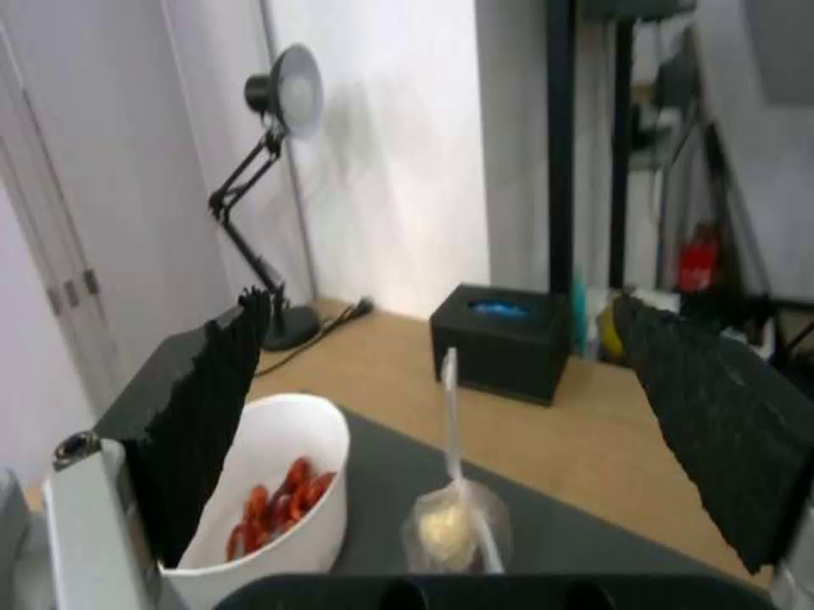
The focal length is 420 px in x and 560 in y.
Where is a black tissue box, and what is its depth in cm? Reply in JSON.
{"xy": [510, 335], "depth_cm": 62.6}
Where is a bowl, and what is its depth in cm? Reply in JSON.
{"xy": [284, 426], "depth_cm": 56.5}
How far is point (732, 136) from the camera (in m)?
2.180
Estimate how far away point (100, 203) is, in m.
0.941
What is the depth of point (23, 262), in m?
0.747
